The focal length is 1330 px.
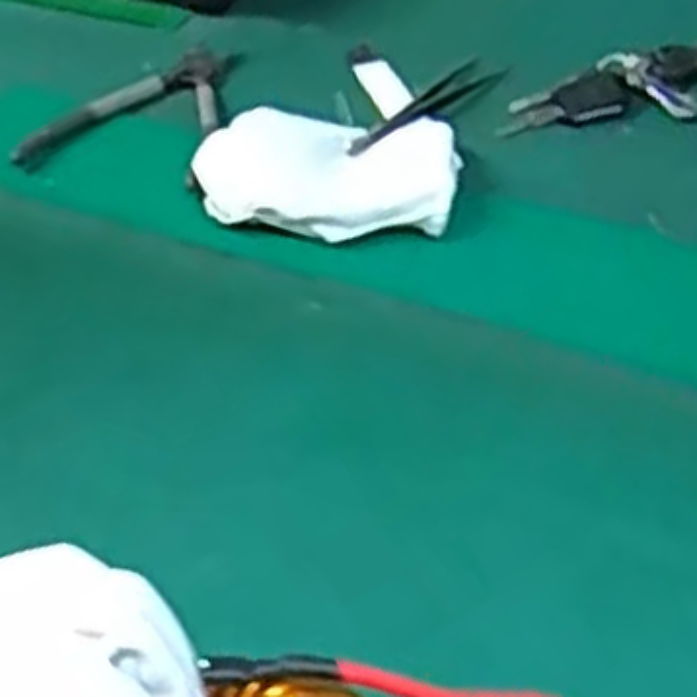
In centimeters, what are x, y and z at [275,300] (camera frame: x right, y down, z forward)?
(-3.4, -2.2, 62.9)

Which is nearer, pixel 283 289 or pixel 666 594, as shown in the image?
pixel 666 594

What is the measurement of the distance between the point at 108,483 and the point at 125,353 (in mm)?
72

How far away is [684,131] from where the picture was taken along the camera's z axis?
2.294 ft

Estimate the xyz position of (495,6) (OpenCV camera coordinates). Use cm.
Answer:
(9.1, -20.9, 83.8)

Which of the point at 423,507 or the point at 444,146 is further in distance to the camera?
the point at 444,146

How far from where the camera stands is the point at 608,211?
0.659m

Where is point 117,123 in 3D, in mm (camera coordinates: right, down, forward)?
(-124, -121, 743)

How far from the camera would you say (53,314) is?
0.634m

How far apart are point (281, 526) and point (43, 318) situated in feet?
0.582

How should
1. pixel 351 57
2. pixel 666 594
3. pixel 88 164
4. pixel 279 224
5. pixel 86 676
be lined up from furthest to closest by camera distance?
pixel 351 57, pixel 88 164, pixel 279 224, pixel 666 594, pixel 86 676

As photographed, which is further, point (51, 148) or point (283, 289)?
point (51, 148)

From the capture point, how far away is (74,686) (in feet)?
0.799

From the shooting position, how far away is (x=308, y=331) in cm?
61.1

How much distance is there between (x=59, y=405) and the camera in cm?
59.5

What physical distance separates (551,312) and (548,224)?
6.6 cm

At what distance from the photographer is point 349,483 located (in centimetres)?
53.6

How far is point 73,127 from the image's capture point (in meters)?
0.746

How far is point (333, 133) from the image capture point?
68.6 centimetres

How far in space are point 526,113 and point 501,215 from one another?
83mm

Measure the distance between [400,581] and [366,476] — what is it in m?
0.059

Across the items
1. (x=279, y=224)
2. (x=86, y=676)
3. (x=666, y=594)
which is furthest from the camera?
(x=279, y=224)

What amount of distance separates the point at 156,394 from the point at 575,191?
236mm
